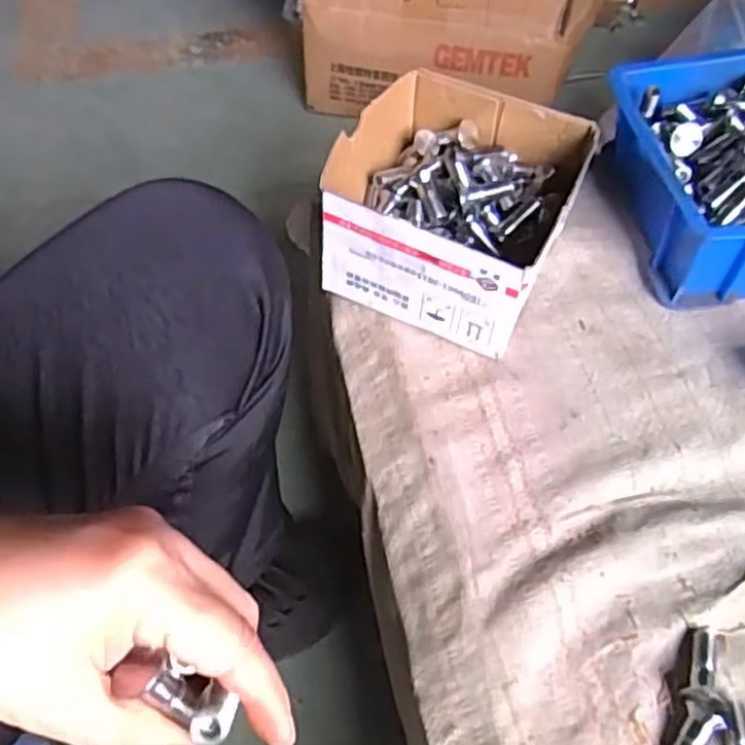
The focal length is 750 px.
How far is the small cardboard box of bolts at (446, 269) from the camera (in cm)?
49.1
